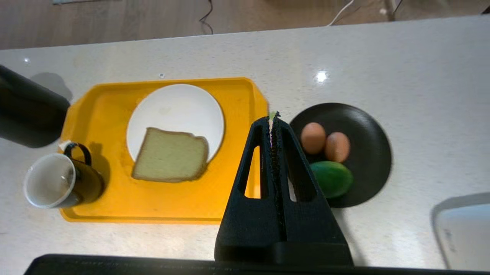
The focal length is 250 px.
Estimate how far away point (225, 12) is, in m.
1.696
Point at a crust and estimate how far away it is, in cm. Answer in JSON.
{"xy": [172, 180], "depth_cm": 46.3}
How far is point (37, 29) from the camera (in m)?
1.769
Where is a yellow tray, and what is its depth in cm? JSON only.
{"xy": [136, 201], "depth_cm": 48.7}
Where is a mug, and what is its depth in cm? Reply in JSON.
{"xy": [75, 189], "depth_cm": 41.3}
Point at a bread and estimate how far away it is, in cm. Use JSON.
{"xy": [172, 156], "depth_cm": 47.9}
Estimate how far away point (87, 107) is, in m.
0.552
